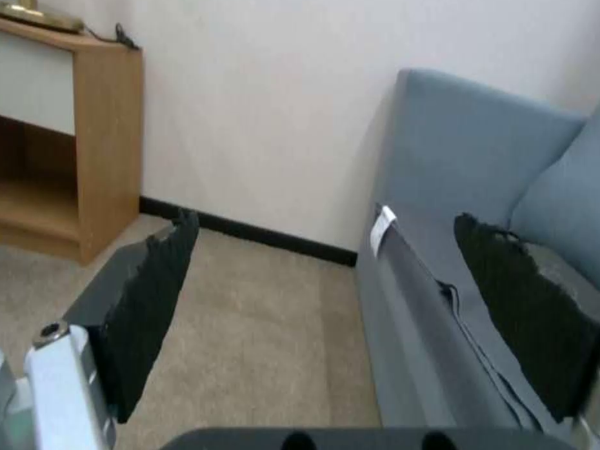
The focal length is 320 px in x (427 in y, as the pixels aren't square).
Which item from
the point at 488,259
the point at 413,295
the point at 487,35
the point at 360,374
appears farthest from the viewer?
the point at 487,35

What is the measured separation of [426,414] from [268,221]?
805 millimetres

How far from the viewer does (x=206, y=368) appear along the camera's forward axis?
2.342 ft

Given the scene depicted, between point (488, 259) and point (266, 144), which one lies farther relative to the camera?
point (266, 144)

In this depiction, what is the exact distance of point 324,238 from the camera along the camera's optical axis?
1.221 meters

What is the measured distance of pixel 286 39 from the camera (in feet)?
3.371

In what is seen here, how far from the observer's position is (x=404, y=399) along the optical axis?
590mm

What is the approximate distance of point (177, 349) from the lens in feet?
2.408

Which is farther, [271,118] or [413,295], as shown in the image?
[271,118]

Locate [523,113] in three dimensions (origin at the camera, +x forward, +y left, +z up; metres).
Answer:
(0.939, -0.678, 0.254)

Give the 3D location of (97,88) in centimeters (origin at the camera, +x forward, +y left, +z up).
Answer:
(82.8, 53.6, 27.0)

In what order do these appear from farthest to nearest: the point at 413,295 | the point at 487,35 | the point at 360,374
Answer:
1. the point at 487,35
2. the point at 360,374
3. the point at 413,295

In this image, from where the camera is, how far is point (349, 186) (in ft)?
3.824

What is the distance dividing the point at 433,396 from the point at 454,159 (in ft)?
2.147

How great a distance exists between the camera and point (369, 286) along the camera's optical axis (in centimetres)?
92.5

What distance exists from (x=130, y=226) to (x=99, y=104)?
1.148ft

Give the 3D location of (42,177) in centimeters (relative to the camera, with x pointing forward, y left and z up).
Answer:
(105.3, 86.2, 12.0)

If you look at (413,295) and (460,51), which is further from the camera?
(460,51)

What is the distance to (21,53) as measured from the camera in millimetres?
725

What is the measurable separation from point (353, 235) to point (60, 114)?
94.3 cm

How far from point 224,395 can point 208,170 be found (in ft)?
2.160

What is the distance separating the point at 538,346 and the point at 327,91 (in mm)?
1053

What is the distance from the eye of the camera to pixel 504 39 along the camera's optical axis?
1.017 meters
